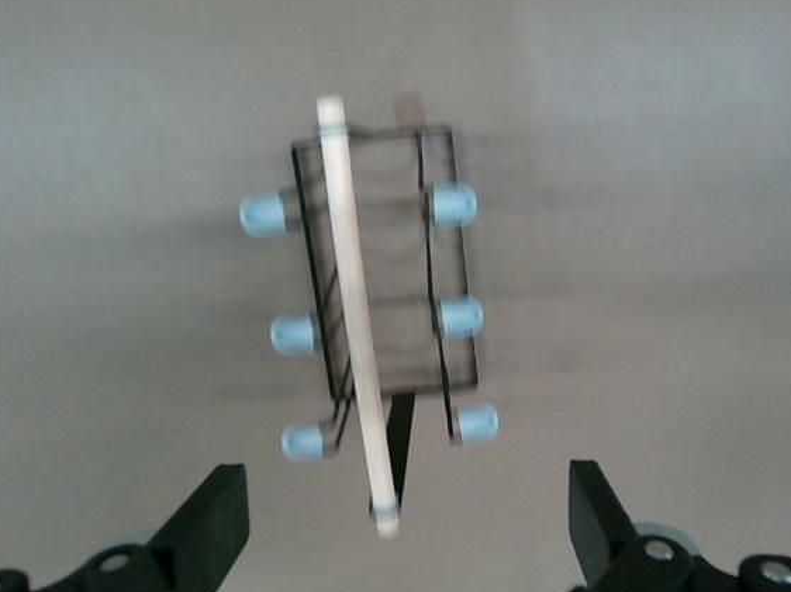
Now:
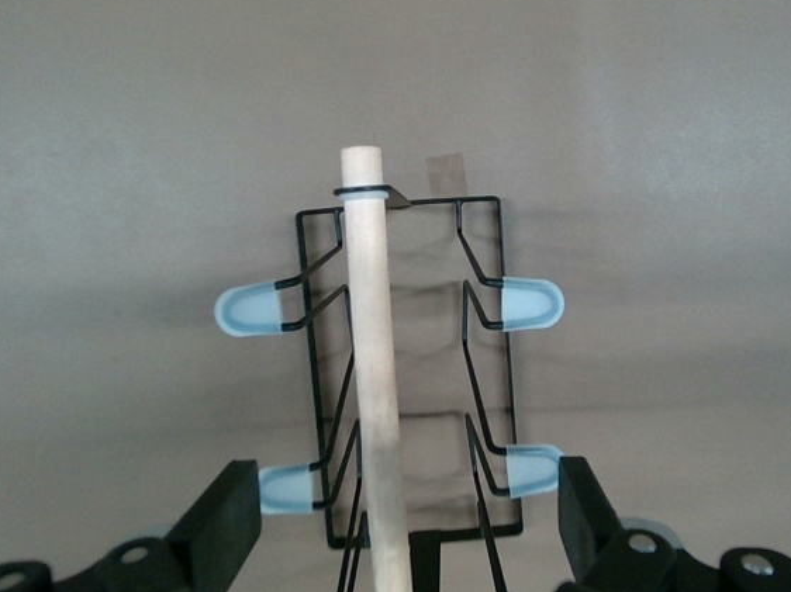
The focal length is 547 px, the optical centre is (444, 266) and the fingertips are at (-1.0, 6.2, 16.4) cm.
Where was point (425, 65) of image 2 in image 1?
[388, 17]
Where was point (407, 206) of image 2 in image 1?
[377, 135]
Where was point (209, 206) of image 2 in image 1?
[221, 140]
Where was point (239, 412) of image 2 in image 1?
[257, 299]
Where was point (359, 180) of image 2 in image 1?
[330, 126]
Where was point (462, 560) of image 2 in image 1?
[433, 409]
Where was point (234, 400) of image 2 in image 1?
[252, 290]
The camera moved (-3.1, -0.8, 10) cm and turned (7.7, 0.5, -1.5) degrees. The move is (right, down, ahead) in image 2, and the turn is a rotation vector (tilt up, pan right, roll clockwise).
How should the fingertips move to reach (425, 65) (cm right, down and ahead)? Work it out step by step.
Match in image 1: (388, 17)
Lens distortion: small
Corrected for the turn = (388, 17) rotated by (-7.7, -0.5, 1.5) degrees = (391, 100)
Shift in y = 100 - 65 = 35 px
Pixels from centre = 100 - 266 = -166 px
Depth = (focal length × move down - pixels from centre × move ahead) / shift = (547 × (-0.8) - (-166) × 10) / 35 = (-437.6 - (-1660)) / 35 = 1222.4 / 35 = 34.9 cm
Right of the camera = (x - centre x) × depth / focal length = (425 - 444) × 34.9 / 547 = -1.2 cm
Down from the camera = (y - centre y) × depth / focal length = (65 - 266) × 34.9 / 547 = -12.8 cm
Offset = (right, down, depth) - fingertips = (-1.2, -12.8, 34.9) - (-1.0, 6.2, 16.4) = (-0.2, -19.0, 18.5) cm
Would closing now pinch that exact spot? no
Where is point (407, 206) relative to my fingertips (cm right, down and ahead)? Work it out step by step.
Match in image 1: (377, 135)
Lens distortion: small
Corrected for the turn = (377, 135) rotated by (-7.7, -0.5, 1.5) degrees = (376, 209)
Shift in x = 376 - 407 = -31 px
Pixels from centre = 376 - 444 = -68 px
Depth = (focal length × move right - pixels from centre × move ahead) / shift = (547 × (-3.1) - (-68) × 10) / (-31) = (-1695.7 - (-680)) / (-31) = -1015.7 / (-31) = 32.8 cm
Right of the camera = (x - centre x) × depth / focal length = (407 - 444) × 32.8 / 547 = -2.2 cm
Down from the camera = (y - centre y) × depth / focal length = (206 - 266) × 32.8 / 547 = -3.6 cm
Offset = (right, down, depth) - fingertips = (-2.2, -3.6, 32.8) - (-1.0, 6.2, 16.4) = (-1.2, -9.8, 16.4) cm
Would closing now pinch that exact spot? no
